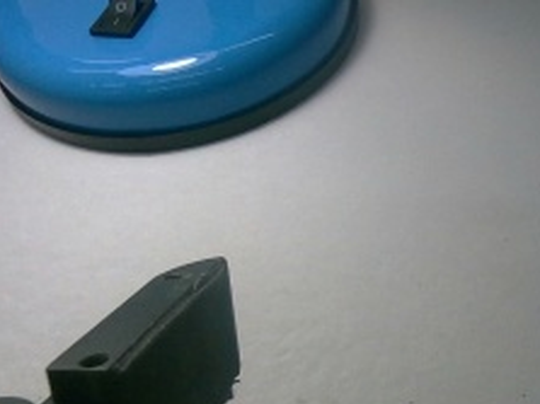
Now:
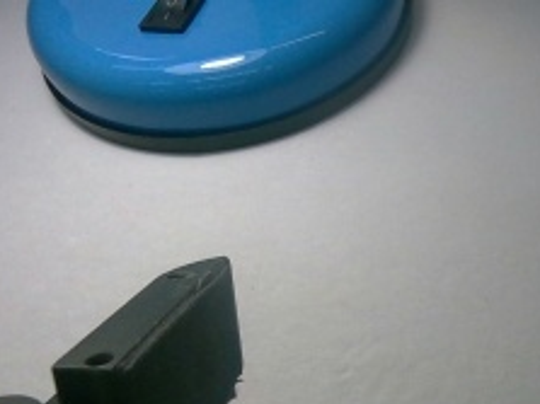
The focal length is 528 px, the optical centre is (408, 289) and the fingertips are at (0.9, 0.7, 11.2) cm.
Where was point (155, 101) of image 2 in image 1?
[107, 102]
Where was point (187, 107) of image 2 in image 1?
[139, 108]
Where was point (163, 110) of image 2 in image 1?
[115, 111]
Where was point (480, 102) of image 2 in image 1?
[420, 102]
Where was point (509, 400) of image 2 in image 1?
[438, 376]
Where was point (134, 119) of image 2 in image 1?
[86, 120]
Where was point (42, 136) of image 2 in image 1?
out of view
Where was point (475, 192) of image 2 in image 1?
[413, 186]
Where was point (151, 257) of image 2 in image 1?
[102, 251]
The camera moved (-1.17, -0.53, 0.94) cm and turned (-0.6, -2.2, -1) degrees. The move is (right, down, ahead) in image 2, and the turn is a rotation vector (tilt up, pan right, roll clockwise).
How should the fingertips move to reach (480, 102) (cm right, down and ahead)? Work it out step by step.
In image 1: (420, 102)
Lens distortion: small
With the camera's turn undone = (420, 102) rotated by (0.6, 2.2, 1) degrees = (444, 96)
Parallax in x = 444 - 480 = -36 px
Pixels from centre = 444 - 408 = 36 px
Depth = (focal length * move right - pixels from centre * move ahead) / parallax = (528 * (-1.17) - 36 * 0.94) / (-36) = (-617.76 - 33.84) / (-36) = -651.6 / (-36) = 18.1 cm
Right of the camera = (x - centre x) * depth / focal length = (480 - 408) * 18.1 / 528 = 2.5 cm
Down from the camera = (y - centre y) * depth / focal length = (102 - 289) * 18.1 / 528 = -6.4 cm
From the fingertips = (right, down, depth) - fingertips = (2.5, -6.4, 18.1) - (0.9, 0.7, 11.2) = (1.6, -7.1, 6.9) cm
If I closed now, would that point be between the fingertips? no
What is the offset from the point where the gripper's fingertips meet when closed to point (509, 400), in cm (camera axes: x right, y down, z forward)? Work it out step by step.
In image 1: (438, 376)
Lens distortion: small
With the camera's turn undone = (438, 376) rotated by (0.6, 2.2, 1) degrees = (457, 371)
Parallax in x = 457 - 509 = -52 px
Pixels from centre = 457 - 408 = 49 px
Depth = (focal length * move right - pixels from centre * move ahead) / parallax = (528 * (-1.17) - 49 * 0.94) / (-52) = (-617.76 - 46.06) / (-52) = -663.82 / (-52) = 12.8 cm
Right of the camera = (x - centre x) * depth / focal length = (509 - 408) * 12.8 / 528 = 2.4 cm
Down from the camera = (y - centre y) * depth / focal length = (400 - 289) * 12.8 / 528 = 2.7 cm
From the fingertips = (right, down, depth) - fingertips = (2.4, 2.7, 12.8) - (0.9, 0.7, 11.2) = (1.5, 2.0, 1.6) cm
If I closed now, would that point be between the fingertips? no
